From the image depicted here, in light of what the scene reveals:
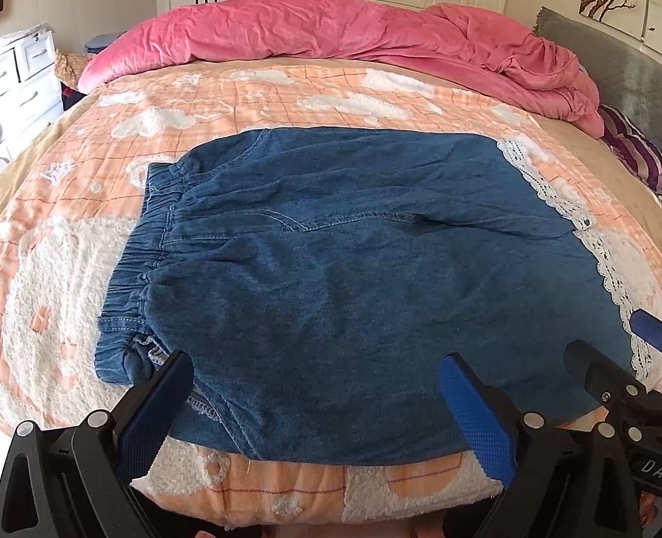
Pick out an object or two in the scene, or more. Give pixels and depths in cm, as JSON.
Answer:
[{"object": "crumpled pink duvet", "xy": [369, 31], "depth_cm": 63.8}, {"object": "orange checked blanket", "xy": [300, 90], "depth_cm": 45.9}]

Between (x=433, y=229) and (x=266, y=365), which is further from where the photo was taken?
(x=433, y=229)

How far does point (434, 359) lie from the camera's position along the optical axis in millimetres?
174

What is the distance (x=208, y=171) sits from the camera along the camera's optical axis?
0.250 metres

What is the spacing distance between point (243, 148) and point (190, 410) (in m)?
0.240

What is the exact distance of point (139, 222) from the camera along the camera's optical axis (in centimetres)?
20.7

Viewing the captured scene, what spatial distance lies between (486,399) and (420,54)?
2.916 ft

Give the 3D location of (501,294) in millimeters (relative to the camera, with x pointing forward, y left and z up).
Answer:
(209, -133, -20)

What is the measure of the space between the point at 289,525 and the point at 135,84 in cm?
80.8

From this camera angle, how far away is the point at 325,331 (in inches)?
6.99

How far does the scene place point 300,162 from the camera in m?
0.266

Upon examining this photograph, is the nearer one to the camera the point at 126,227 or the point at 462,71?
the point at 126,227

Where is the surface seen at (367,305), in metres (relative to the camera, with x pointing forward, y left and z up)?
(0.192, -0.024, -0.024)

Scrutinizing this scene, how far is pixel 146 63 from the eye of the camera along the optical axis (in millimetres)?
571

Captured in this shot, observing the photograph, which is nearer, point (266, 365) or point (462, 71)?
point (266, 365)

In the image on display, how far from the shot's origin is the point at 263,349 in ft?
0.527

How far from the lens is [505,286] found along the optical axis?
0.215 meters

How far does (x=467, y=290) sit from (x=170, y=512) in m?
0.258
